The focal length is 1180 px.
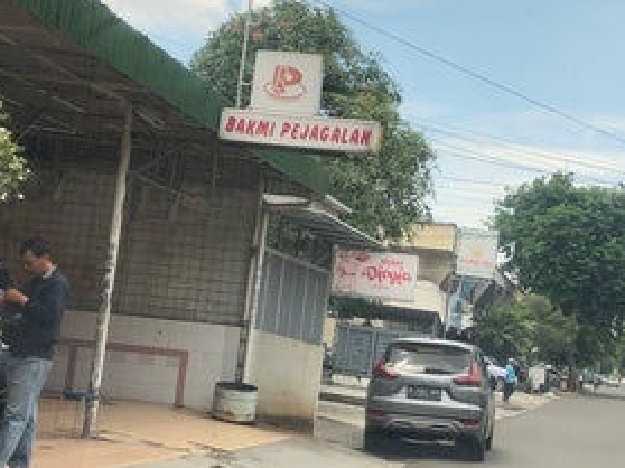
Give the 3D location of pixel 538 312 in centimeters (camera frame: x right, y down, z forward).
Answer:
(1189, 412, 6114)

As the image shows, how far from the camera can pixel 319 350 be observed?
66.8ft

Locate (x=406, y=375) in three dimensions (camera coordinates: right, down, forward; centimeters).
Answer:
(127, 191, 1588)

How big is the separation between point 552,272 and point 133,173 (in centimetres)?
4912

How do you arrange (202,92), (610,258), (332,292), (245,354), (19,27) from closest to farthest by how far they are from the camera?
(19,27)
(202,92)
(245,354)
(332,292)
(610,258)

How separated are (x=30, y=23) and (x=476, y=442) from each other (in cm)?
899

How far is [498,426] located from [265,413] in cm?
1013

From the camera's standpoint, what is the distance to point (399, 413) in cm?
1580

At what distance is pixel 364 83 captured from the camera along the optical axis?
903 inches

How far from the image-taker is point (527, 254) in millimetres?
62860

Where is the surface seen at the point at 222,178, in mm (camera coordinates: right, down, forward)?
(-1294, -817, 17471)

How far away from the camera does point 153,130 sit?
14892 millimetres

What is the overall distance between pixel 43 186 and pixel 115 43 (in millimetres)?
6897

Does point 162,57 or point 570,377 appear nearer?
point 162,57

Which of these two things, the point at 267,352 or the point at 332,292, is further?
the point at 332,292

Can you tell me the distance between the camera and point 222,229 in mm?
17489

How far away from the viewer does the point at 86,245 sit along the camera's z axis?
17431 millimetres

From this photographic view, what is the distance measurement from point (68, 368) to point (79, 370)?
17 centimetres

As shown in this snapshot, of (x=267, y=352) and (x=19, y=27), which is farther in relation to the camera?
(x=267, y=352)

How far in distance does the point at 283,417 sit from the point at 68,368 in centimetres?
362

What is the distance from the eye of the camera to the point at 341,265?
22.5m

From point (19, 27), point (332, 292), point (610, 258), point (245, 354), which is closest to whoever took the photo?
point (19, 27)

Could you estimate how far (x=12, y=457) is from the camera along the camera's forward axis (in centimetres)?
911
